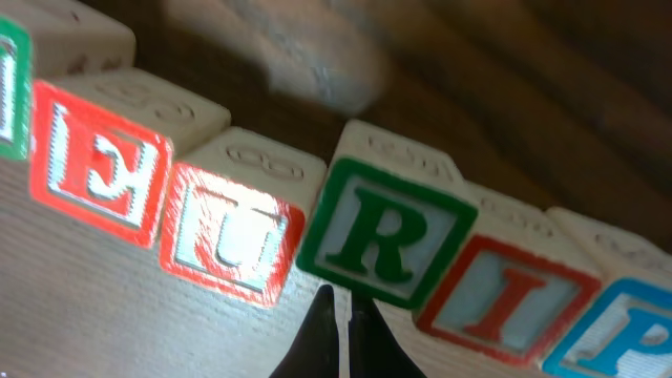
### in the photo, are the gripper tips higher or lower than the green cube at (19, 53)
lower

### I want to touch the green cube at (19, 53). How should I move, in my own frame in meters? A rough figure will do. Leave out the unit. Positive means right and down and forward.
(-0.06, -0.07, +0.00)

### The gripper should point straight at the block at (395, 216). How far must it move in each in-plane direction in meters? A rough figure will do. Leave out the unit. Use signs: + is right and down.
(+0.01, -0.04)

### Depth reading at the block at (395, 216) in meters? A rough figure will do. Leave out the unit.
0.07

